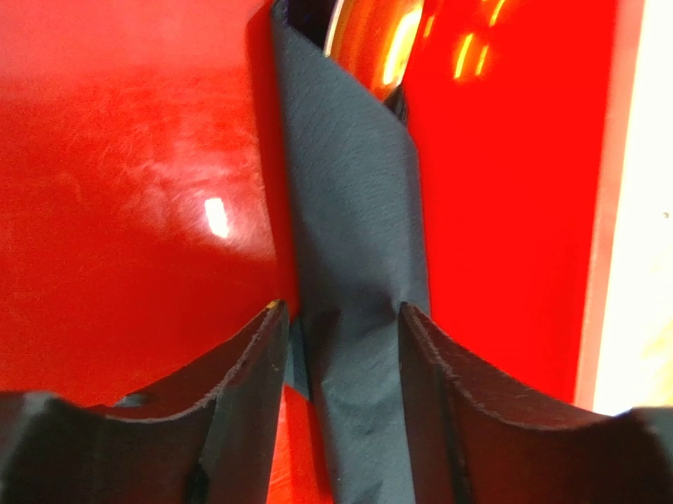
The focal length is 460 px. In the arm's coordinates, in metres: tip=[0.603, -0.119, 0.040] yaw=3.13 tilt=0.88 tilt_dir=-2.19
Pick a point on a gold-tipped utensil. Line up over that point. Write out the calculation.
Gold-tipped utensil: pixel (375, 34)
Where the gripper would land: (333, 308)
Gap right in the image ~ 0.014 m
Gap up in the image ~ 0.088 m
Image right, in the arm's axes = (cos(yaw), sin(yaw)) = (cos(3.13), sin(3.13)) = (-1.000, 0.012)
Image up, in the arm's axes = (-sin(yaw), cos(yaw)) = (-0.012, -1.000)
Move = gap right * image right + gap up * image up = 0.014 * (-1.000, 0.012) + 0.088 * (-0.012, -1.000) = (-0.015, -0.088) m
Goal = tip + move = (0.603, -0.119) + (-0.015, -0.088) = (0.588, -0.207) m
Length of the move = sqrt((-0.015)**2 + (-0.088)**2) = 0.089 m
Already lined up (within 0.02 m)? 0.089 >= 0.02, so no
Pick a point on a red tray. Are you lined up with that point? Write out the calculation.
Red tray: pixel (79, 208)
Where the gripper would land: (333, 308)
Gap right in the image ~ -0.070 m
Gap up in the image ~ 0.035 m
Image right, in the arm's axes = (cos(yaw), sin(yaw)) = (cos(3.13), sin(3.13)) = (-1.000, 0.012)
Image up, in the arm's axes = (-sin(yaw), cos(yaw)) = (-0.012, -1.000)
Move = gap right * image right + gap up * image up = -0.070 * (-1.000, 0.012) + 0.035 * (-0.012, -1.000) = (0.070, -0.036) m
Goal = tip + move = (0.603, -0.119) + (0.070, -0.036) = (0.673, -0.155) m
Length of the move = sqrt(0.070**2 + (-0.036)**2) = 0.079 m
Lined up (within 0.02 m)? 0.079 >= 0.02, so no
